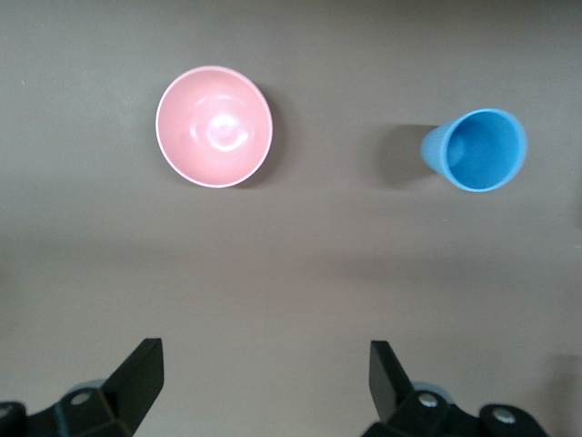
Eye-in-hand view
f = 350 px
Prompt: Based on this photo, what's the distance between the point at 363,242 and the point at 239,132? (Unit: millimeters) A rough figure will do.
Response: The real-world distance between the point at 363,242 and the point at 239,132 is approximately 223mm.

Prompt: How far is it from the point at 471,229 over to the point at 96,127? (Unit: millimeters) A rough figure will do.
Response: The point at 471,229 and the point at 96,127 sit about 525mm from each other.

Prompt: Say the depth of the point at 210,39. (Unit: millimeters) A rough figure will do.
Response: The image puts the point at 210,39 at a depth of 435mm.

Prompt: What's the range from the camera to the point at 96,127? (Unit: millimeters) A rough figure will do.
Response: Along the camera's viewing axis, the point at 96,127 is 462mm out.

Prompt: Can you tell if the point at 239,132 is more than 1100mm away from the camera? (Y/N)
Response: N

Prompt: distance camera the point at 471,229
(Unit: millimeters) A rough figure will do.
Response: From where the picture was taken, the point at 471,229 is about 484mm away.

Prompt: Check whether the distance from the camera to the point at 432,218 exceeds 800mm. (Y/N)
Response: N

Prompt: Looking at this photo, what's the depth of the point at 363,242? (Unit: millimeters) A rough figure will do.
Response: In this image, the depth of the point at 363,242 is roughly 491mm.

